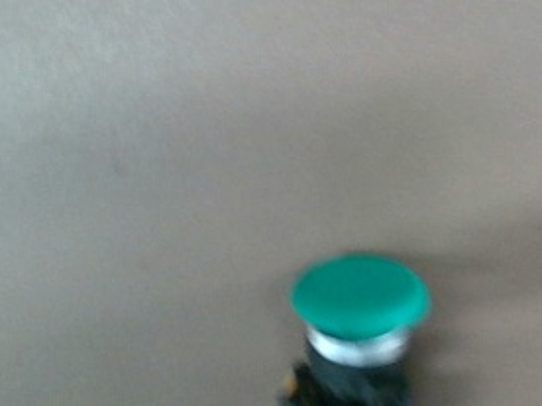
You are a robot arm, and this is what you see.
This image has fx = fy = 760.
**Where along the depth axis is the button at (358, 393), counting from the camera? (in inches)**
I'd say 8.5 inches.

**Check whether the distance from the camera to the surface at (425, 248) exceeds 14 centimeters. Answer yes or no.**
Yes

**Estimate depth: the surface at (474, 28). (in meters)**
0.204 meters from the camera.

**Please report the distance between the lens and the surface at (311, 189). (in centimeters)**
Looks like 23.1 centimeters.

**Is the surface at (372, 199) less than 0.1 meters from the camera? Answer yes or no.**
No

